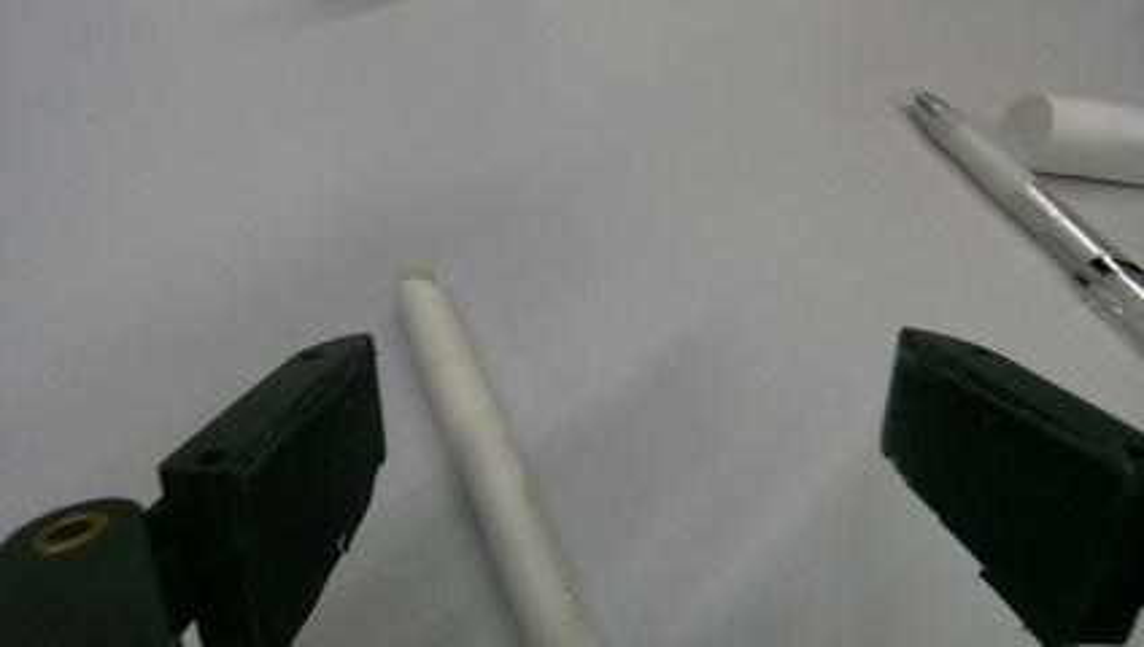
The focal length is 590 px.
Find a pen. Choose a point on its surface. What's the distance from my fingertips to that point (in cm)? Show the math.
Where the fingertips would meet: pixel (622, 362), depth ≈ 11.4 cm
Pen: pixel (519, 537), depth ≈ 12.3 cm
Ahead = object depth − fingertip depth = 12.3 − 11.4 = 0.9 cm
Right of the fingertips ≈ -2.1 cm
Down from the fingertips ≈ 3.7 cm
Total distance = √(ahead² + right² + down²) = √(0.9² + (-2.1)² + 3.7²) = 4.3 cm
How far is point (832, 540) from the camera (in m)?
0.130
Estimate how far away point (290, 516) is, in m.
0.068
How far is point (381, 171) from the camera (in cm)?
17.7
